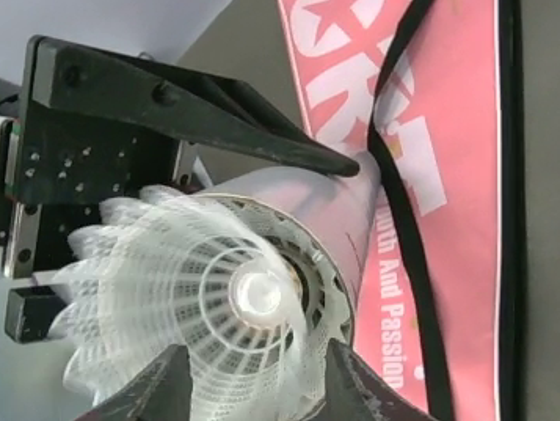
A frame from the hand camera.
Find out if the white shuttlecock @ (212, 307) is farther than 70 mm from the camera Yes.
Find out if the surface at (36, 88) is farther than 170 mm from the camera Yes.
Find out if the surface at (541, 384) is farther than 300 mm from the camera Yes.
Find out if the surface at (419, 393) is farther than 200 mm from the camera Yes.
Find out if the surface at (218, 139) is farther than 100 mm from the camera Yes.
